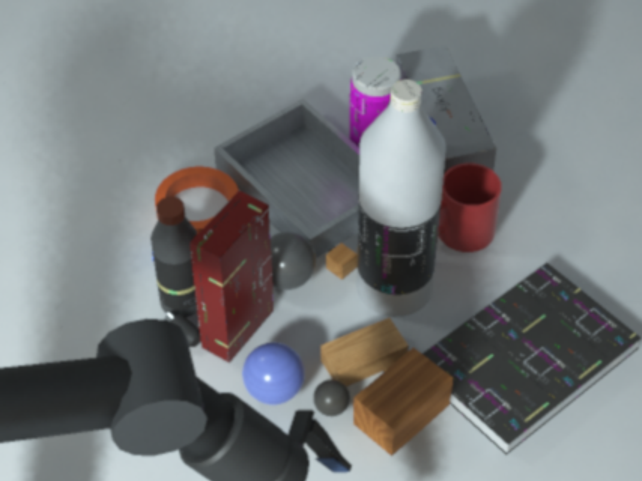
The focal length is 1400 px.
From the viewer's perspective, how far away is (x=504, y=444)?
4.805 feet

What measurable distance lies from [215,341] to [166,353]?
0.446 metres

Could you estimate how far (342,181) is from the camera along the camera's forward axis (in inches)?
67.72

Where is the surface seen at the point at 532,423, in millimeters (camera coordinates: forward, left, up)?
(1471, -223, -192)

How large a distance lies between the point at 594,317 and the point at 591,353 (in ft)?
0.165

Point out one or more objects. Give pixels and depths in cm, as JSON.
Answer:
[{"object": "block", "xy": [364, 352], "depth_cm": 152.1}, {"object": "mug", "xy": [465, 220], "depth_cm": 160.6}, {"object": "ball", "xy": [272, 373], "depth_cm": 146.5}, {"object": "bottle", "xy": [173, 257], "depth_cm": 150.7}]

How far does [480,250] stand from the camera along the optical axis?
5.417 feet

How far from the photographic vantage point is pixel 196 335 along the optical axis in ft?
5.074

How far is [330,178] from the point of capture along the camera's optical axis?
172.3 centimetres

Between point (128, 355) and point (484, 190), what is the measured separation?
682mm

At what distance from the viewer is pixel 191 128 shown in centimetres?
178.4

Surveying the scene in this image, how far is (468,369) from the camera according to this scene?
1.517m

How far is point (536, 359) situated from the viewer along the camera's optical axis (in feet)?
5.000

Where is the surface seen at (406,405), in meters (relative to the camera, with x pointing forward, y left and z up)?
(1.450, -0.089, -0.171)
